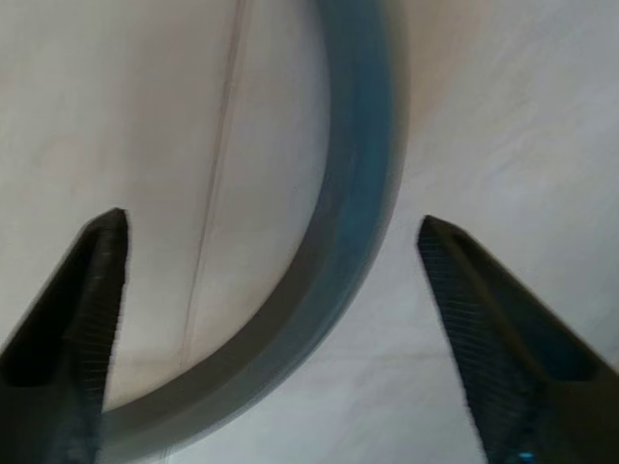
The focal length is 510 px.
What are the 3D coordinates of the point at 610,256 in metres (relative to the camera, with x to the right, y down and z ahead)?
(0.113, 0.010, 0.211)

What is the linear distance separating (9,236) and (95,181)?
0.093 ft

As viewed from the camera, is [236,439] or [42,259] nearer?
[42,259]

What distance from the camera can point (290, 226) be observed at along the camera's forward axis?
6.11 inches

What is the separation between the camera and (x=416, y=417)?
254 mm

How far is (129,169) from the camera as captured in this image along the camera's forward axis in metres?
0.128

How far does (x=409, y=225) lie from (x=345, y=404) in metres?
0.100

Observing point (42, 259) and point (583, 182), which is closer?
point (42, 259)

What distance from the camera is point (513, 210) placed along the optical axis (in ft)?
0.584

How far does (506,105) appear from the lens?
0.150 m

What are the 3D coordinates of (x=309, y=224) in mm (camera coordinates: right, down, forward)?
(-1, -2, 157)

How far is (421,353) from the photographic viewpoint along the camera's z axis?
8.60 inches

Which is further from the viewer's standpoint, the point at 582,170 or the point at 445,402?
the point at 445,402

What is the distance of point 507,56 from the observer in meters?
0.141

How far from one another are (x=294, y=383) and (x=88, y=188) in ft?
0.396

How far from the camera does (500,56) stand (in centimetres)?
14.1

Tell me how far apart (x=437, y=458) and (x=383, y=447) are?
0.046 meters

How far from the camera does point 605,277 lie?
0.721 feet

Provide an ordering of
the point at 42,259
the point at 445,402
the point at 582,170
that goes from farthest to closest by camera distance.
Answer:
the point at 445,402 > the point at 582,170 > the point at 42,259

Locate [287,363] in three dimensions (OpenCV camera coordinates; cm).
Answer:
(-0.9, 5.1, 19.7)

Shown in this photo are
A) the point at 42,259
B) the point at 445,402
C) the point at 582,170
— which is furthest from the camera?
the point at 445,402

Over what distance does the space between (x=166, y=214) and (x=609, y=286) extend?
0.186 metres

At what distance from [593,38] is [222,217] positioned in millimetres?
109
